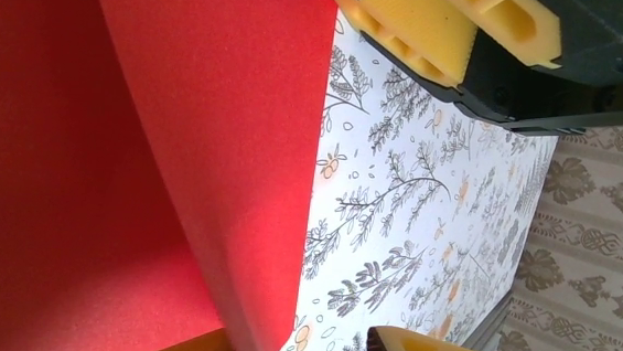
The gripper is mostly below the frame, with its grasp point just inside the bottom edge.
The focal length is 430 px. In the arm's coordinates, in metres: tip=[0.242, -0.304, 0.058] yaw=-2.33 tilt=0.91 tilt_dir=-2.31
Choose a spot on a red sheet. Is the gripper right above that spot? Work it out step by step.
Red sheet: at (86, 283)
Spot straight below the gripper: (184, 272)
Gap right in the image ≈ -0.025 m
Gap up in the image ≈ 0.012 m (as if seen from straight overhead; perspective puts the point's pixel below the landing spot)
Image right, in the arm's axes = (cos(yaw), sin(yaw)) = (cos(-2.33), sin(-2.33)) = (-0.688, -0.725)
Image up, in the arm's axes = (-sin(yaw), cos(yaw)) = (0.725, -0.688)
Move = gap right · image right + gap up · image up = -0.025 · (-0.688, -0.725) + 0.012 · (0.725, -0.688) = (0.026, 0.010) m
Goal = tip + move = (0.242, -0.304) + (0.026, 0.010) = (0.268, -0.294) m
Distance to move = √(0.026² + 0.010²) = 0.028 m
Lined up (within 0.02 m)? 0.028 ≥ 0.02, so no
